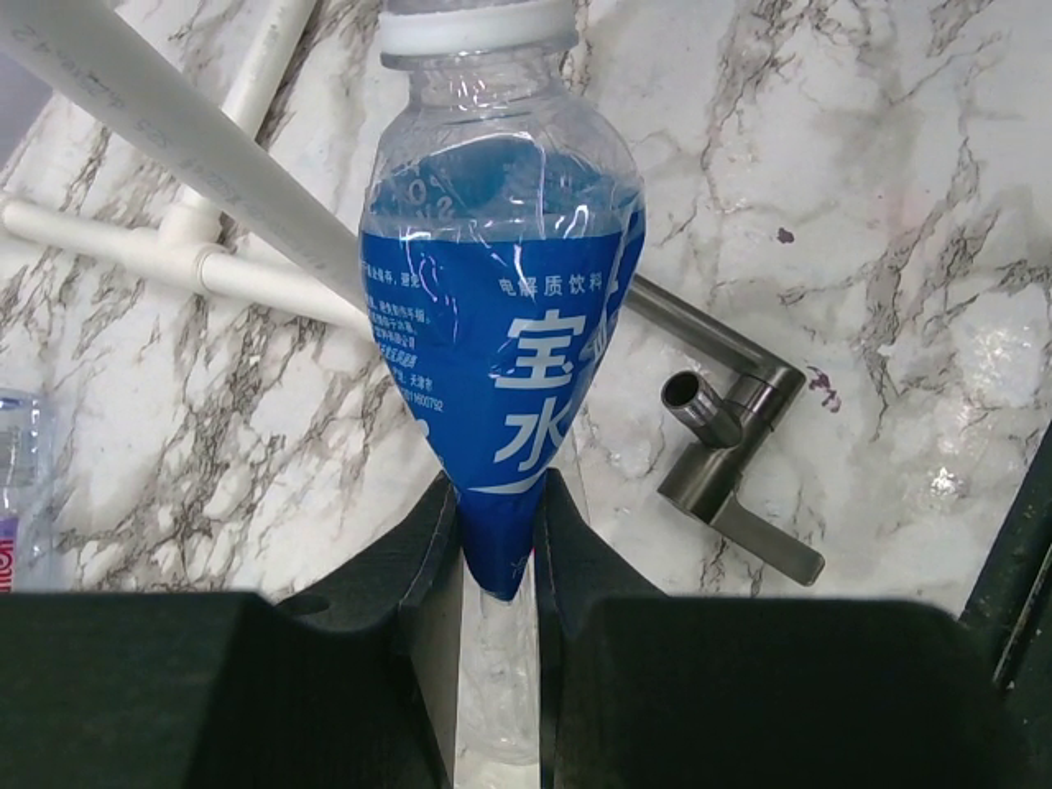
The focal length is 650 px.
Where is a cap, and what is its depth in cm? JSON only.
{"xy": [418, 28], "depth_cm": 9.3}
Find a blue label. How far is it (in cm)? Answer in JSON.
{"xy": [490, 332], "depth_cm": 10.1}
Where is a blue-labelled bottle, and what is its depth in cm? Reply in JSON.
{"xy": [502, 222], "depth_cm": 9.8}
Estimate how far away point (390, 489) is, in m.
0.362
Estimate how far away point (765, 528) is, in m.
0.280
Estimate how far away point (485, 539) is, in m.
0.117
